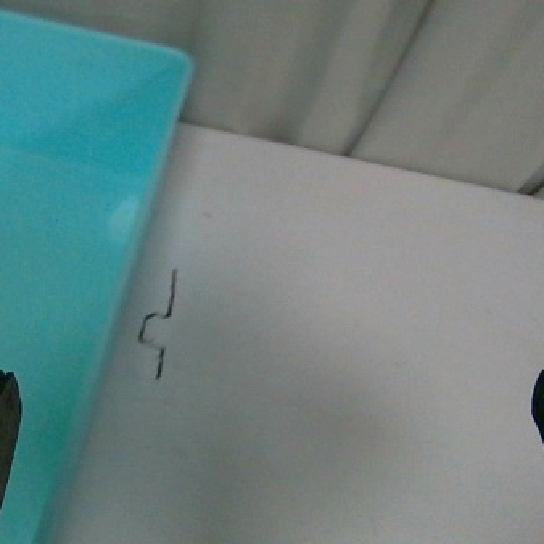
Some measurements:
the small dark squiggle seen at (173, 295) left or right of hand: left
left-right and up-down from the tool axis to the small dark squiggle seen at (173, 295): 30 mm to the left / 147 mm down
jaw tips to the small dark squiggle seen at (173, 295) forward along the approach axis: 233 mm
